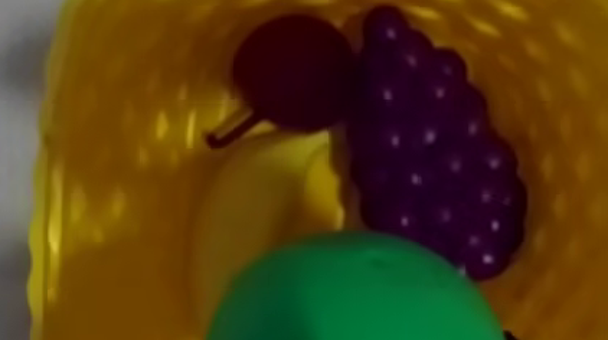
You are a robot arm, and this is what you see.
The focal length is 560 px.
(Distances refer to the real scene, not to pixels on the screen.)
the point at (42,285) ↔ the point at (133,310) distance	55mm
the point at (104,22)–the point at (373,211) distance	124mm
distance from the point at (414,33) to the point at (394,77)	20mm
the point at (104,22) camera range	172mm
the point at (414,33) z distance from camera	215mm
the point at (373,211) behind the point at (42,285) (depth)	54mm
